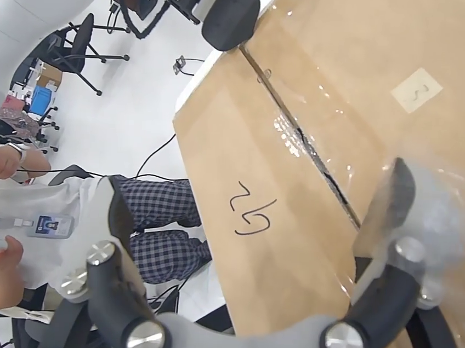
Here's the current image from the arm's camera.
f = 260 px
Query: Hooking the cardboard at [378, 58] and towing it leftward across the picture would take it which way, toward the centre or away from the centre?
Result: Toward the centre.
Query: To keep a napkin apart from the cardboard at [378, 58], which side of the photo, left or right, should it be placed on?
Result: Left.
